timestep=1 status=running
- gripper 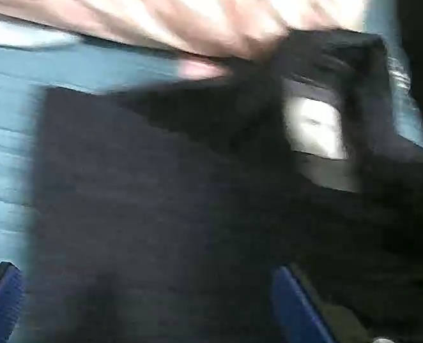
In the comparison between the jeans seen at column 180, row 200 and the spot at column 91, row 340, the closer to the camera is the spot at column 91, row 340.
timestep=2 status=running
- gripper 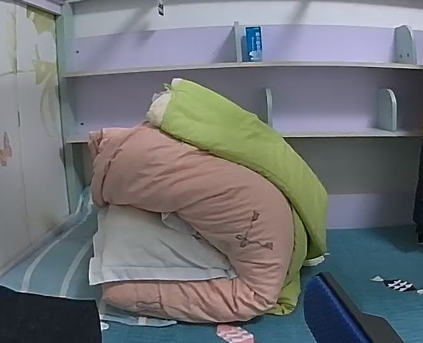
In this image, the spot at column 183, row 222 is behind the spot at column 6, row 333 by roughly 444 mm.
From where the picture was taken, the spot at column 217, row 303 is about 880 mm away.
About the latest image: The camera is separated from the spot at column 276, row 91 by 1367 mm.
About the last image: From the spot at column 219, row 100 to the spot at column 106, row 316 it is 655 mm.
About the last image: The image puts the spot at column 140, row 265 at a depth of 896 mm.
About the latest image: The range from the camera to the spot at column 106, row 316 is 899 mm.
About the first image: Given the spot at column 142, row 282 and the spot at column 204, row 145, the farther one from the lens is the spot at column 204, row 145.
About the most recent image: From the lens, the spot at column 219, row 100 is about 1094 mm away.
